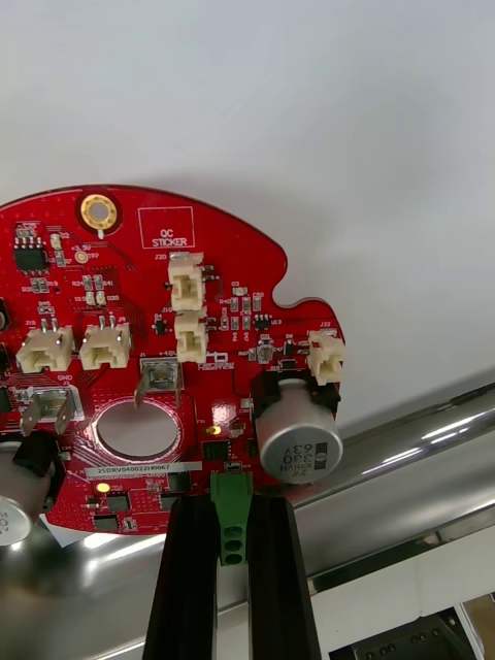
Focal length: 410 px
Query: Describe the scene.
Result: A red circuit board with a curved outline carries connectors, chips and other electronic parts, and black gripper fingers reach in from below with a green piece between them. Behind it are a plain pale surface and shiny metal, with some other electronics at the lower right.
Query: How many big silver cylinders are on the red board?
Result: There are two big silver cylinders, one of them cut off by the left edge.
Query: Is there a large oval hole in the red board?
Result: Yes, the red board has a large oval hole.
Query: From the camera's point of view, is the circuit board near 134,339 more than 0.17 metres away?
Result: no
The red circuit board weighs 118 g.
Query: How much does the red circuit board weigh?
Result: The red circuit board weighs 118 g.
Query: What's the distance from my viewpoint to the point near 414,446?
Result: approx. 0.140 metres
